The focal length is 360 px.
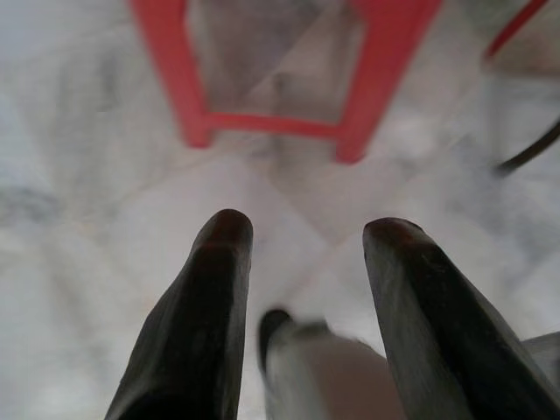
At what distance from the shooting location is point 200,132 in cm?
57.3

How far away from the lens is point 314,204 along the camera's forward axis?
0.651m

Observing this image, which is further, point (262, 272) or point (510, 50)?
point (262, 272)

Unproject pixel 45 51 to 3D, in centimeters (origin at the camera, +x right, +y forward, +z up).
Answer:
(-49.7, 75.3, 33.8)

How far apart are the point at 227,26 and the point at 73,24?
34.4 centimetres

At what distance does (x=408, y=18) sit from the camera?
28.5cm

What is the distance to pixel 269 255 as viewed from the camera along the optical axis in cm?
64.0

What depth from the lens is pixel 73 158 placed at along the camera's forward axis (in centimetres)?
65.0

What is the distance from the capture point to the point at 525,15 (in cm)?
34.8

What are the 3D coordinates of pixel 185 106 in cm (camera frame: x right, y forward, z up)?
(-12.8, 48.6, 14.2)

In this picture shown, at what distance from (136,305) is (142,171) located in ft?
0.789

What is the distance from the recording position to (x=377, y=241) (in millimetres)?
91

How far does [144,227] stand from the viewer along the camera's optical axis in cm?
63.7

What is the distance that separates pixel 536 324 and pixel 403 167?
376mm

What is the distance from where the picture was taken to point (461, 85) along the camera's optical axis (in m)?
0.742

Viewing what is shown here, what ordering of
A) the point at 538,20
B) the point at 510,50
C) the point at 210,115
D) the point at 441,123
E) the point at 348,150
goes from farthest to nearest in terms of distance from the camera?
the point at 441,123 > the point at 348,150 > the point at 210,115 > the point at 510,50 > the point at 538,20

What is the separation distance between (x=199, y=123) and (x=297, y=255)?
0.281 meters

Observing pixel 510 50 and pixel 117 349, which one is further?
pixel 117 349

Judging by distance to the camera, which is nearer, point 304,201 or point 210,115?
point 210,115

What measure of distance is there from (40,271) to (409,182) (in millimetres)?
685

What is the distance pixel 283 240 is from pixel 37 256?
0.439m

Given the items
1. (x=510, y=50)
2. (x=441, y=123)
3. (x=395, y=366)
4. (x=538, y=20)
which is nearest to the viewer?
(x=395, y=366)

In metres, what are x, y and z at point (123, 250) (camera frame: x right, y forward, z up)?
(-0.277, 0.633, -0.072)
